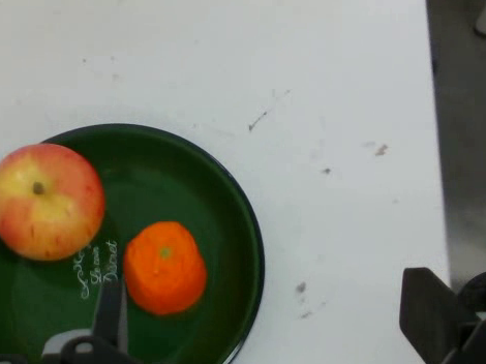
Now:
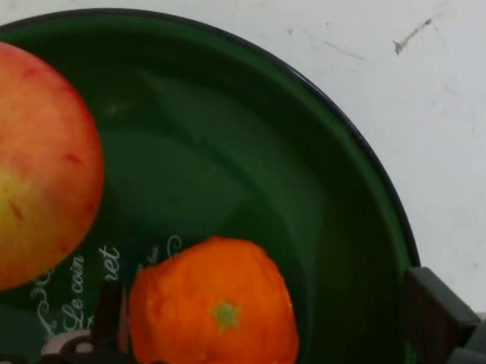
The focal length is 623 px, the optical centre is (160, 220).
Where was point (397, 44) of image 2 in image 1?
[250, 126]
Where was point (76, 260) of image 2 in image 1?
[94, 248]
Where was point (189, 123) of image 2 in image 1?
[146, 175]
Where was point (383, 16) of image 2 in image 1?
[242, 113]
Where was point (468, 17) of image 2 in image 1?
[286, 109]
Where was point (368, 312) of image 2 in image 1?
[239, 254]
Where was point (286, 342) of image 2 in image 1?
[194, 263]
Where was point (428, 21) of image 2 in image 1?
[265, 113]
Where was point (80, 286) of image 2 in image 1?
[98, 261]
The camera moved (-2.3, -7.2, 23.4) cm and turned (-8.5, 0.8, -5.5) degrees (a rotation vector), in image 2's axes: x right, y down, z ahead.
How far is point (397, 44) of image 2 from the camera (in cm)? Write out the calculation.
Same point in image 1: (250, 126)
Lens distortion: small
Without the rotation = (250, 126) rotated by (8.5, -0.8, 5.5) degrees = (257, 38)
Parallax in x = 257 - 397 = -140 px
Pixels from centre = 257 - 160 = 97 px
Depth = (focal length * move right - pixels from centre * move ahead) / parallax = (623 * (-2.3) - 97 * 23.4) / (-140) = (-1432.9 - 2269.8) / (-140) = -3702.7 / (-140) = 26.4 cm
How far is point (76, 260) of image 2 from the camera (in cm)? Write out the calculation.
Same point in image 1: (94, 248)
Lens distortion: small
Without the rotation = (94, 248) rotated by (8.5, -0.8, 5.5) degrees = (87, 148)
Parallax in y = 148 - 260 = -112 px
Pixels from centre = 148 - 220 = -72 px
Depth = (focal length * move down - pixels from centre * move ahead) / parallax = (623 * (-7.2) - (-72) * 23.4) / (-112) = (-4485.6 - (-1684.8)) / (-112) = -2800.8 / (-112) = 25.0 cm
